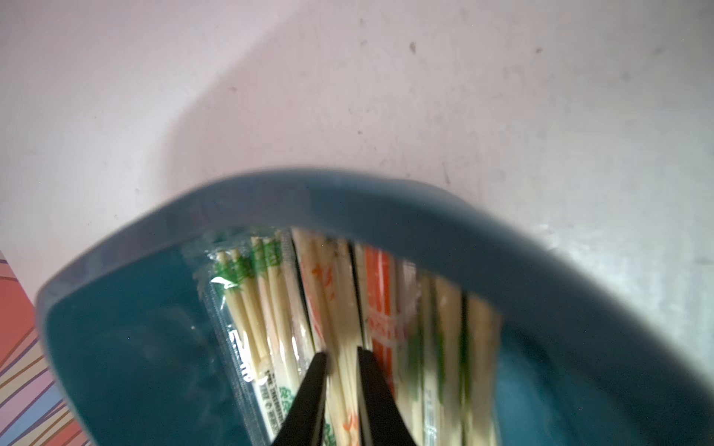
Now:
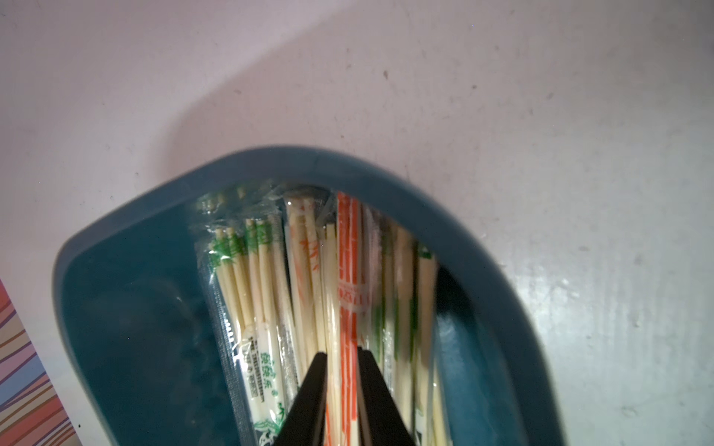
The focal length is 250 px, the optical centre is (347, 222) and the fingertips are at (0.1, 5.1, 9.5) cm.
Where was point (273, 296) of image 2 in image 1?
[289, 324]
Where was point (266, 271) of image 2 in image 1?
[278, 297]
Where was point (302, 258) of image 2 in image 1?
[317, 290]
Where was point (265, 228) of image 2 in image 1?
[273, 246]
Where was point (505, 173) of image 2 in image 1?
[584, 164]
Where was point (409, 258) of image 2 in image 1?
[456, 286]
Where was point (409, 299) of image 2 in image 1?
[458, 334]
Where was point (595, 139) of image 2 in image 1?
out of view
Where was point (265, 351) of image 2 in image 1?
[284, 384]
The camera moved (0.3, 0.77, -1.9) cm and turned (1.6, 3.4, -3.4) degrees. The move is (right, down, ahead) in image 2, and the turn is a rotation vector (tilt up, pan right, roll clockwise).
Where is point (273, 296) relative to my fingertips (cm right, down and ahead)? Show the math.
Match in image 1: (289, 324)
Lens distortion: small
Without the rotation = (289, 324) rotated by (-1.6, -3.4, 3.4) degrees = (266, 330)
Shift in y = 330 - 296 = 34 px
Pixels from centre = 330 - 222 = 108 px
Depth = (focal length × move down - pixels from centre × move ahead) / shift = (250 × 0.77 - 108 × (-1.9)) / 34 = (192.5 - (-205.2)) / 34 = 397.7 / 34 = 11.7 cm
Right of the camera ≈ -3.4 cm
Down from the camera ≈ 3.2 cm
Offset = (right, down, depth) - fingertips = (-3.4, 3.2, 11.7) - (0.1, 5.1, 9.5) = (-3.5, -1.9, 2.2) cm
Would the fingertips close on that exact spot? no
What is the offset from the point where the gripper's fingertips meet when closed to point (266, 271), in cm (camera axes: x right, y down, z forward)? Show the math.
Match in image 1: (278, 297)
Lens distortion: small
Without the rotation = (278, 297) rotated by (-1.6, -3.4, 3.4) degrees = (256, 301)
Shift in y = 301 - 271 = 30 px
Pixels from centre = 301 - 222 = 79 px
Depth = (focal length × move down - pixels from centre × move ahead) / shift = (250 × 0.77 - 79 × (-1.9)) / 30 = (192.5 - (-150.1)) / 30 = 342.6 / 30 = 11.4 cm
Right of the camera = (x - centre x) × depth / focal length = (266 - 347) × 11.4 / 250 = -3.7 cm
Down from the camera = (y - centre y) × depth / focal length = (271 - 222) × 11.4 / 250 = 2.2 cm
Offset = (right, down, depth) - fingertips = (-3.7, 2.2, 11.4) - (0.1, 5.1, 9.5) = (-3.8, -2.9, 1.9) cm
Would the fingertips close on that exact spot? no
